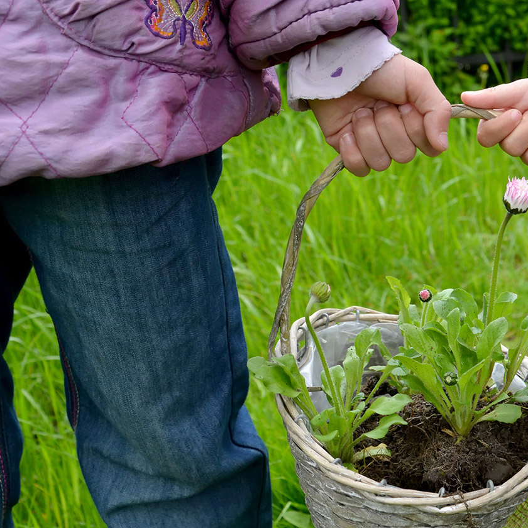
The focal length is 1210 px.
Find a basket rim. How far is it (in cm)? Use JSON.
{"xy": [403, 494], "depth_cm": 67.9}
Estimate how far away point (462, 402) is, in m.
0.738
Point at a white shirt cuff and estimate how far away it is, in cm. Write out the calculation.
Pixel: (337, 66)
Endpoints: (288, 92), (388, 39)
Apparent size = √((388 - 288)² + (92 - 39)²) = 113 px
True size ≈ 6.4 cm
Depth = focal length × true size / apparent size = 1210 × 6.4 / 113 = 68.5 cm
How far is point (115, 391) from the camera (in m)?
0.725
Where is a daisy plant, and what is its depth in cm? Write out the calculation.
Pixel: (468, 343)
Endpoints: (454, 434), (510, 181)
Apparent size = √((510 - 454)² + (434 - 181)²) = 259 px
True size ≈ 16.1 cm
Depth = focal length × true size / apparent size = 1210 × 16.1 / 259 = 75.2 cm
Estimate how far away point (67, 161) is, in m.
0.635
